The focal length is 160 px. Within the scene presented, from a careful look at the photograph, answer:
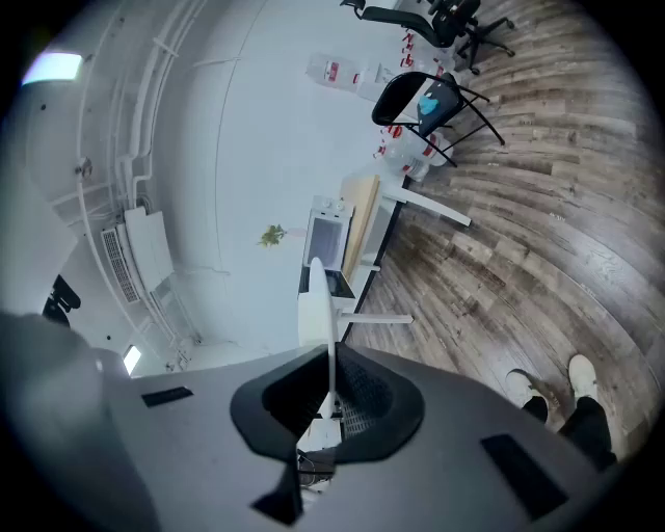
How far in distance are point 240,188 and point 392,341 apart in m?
2.252

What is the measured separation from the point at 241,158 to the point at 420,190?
1833 millimetres

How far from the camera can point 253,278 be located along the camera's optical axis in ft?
6.580

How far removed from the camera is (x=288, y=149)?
4.230 feet

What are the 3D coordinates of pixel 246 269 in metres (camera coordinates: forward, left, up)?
(1.930, 1.169, -0.036)

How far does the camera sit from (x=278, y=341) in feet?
8.857

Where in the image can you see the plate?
[318,301]

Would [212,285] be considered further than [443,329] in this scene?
Yes

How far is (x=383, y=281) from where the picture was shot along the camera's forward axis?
181.3 cm

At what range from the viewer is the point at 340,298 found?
1.992 ft

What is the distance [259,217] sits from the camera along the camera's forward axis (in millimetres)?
1614

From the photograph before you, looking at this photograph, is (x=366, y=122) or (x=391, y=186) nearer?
(x=391, y=186)

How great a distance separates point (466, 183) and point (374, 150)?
3.056ft

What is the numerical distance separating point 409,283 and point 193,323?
12.496 feet

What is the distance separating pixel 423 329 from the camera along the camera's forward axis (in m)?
1.095

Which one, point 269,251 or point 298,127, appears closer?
point 298,127

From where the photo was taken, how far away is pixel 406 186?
1526 mm

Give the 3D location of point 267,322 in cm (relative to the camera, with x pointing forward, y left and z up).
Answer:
(244.1, 112.7, -93.7)
